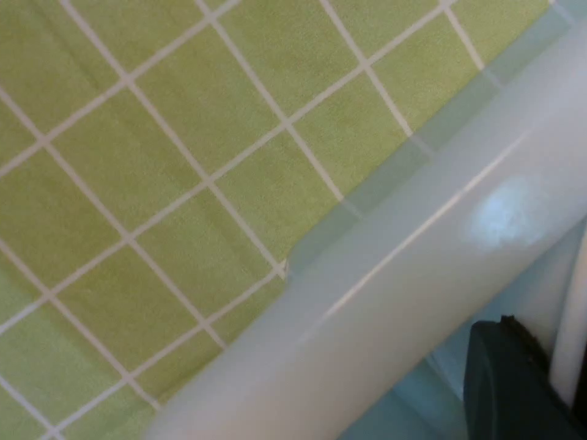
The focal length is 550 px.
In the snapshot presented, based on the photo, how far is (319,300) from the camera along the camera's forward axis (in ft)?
0.294

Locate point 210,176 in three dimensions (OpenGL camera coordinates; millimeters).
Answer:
(-33, 17, -223)

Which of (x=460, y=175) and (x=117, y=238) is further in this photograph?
(x=117, y=238)

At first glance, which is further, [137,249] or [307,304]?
[137,249]

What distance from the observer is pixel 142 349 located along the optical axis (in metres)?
0.233

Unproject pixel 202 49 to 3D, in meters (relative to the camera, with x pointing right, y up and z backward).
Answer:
(-0.035, 0.065, -0.213)

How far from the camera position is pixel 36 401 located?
232mm

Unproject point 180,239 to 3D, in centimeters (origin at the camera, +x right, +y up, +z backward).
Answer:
(-4.6, -0.8, -22.6)

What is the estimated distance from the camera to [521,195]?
87mm

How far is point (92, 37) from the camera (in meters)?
0.208

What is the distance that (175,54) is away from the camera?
0.213 meters

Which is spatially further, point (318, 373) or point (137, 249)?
point (137, 249)

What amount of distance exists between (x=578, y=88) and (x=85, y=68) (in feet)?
0.582

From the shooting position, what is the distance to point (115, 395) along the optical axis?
0.236 meters

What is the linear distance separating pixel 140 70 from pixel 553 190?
0.167m

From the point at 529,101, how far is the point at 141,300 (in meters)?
0.181

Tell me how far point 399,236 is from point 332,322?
18 mm

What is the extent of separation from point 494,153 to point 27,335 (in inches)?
8.03

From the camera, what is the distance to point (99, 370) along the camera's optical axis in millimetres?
233

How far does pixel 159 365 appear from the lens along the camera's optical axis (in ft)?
0.772
